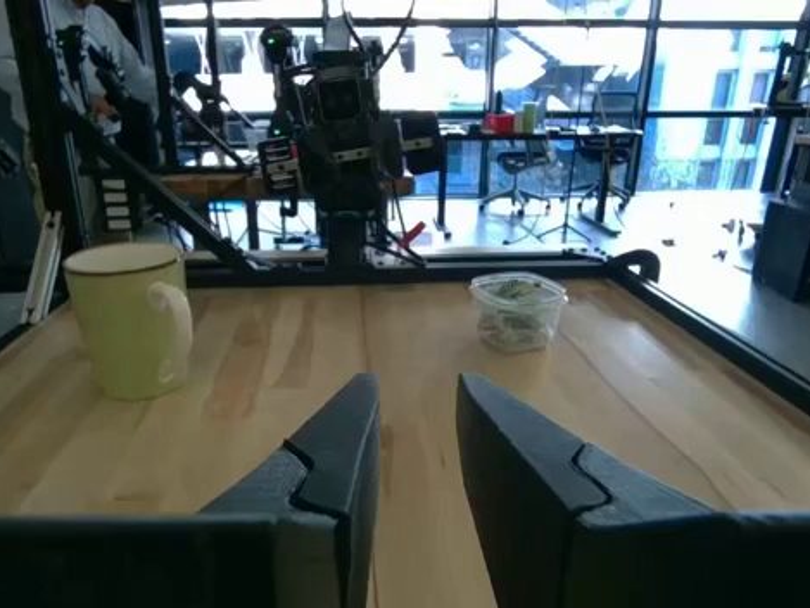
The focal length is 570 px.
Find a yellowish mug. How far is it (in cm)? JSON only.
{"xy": [125, 277], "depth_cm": 43.3}
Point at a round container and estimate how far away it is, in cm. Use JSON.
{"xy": [520, 299], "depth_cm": 55.9}
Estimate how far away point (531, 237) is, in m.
3.638
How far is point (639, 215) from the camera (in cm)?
429.5
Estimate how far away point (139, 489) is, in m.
0.367
